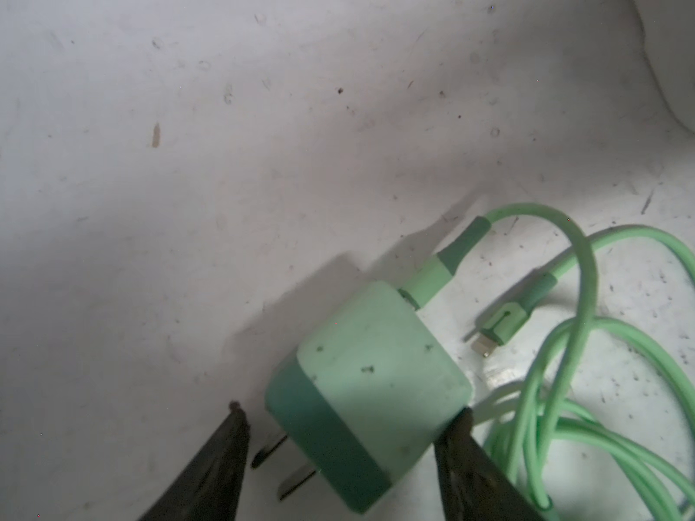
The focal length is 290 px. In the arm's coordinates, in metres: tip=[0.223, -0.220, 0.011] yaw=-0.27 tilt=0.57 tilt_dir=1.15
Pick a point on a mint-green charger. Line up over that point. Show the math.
Mint-green charger: at (369, 392)
Where the gripper would land: (336, 423)
Gap right in the picture ~ 0.007 m
Gap up in the picture ~ 0.016 m
Picture right, in the arm's axes = (cos(yaw), sin(yaw)) = (cos(-0.27), sin(-0.27)) = (0.964, -0.267)
Picture up, in the arm's axes = (-sin(yaw), cos(yaw)) = (0.267, 0.964)
Move = gap right * picture right + gap up * picture up = 0.007 * (0.964, -0.267) + 0.016 * (0.267, 0.964) = (0.011, 0.014) m
Target = tip + move = (0.223, -0.220) + (0.011, 0.014) = (0.234, -0.206) m
Distance to move = sqrt(0.011**2 + 0.014**2) = 0.018 m
Lined up already (within 0.02 m)? 0.018 < 0.02, so yes
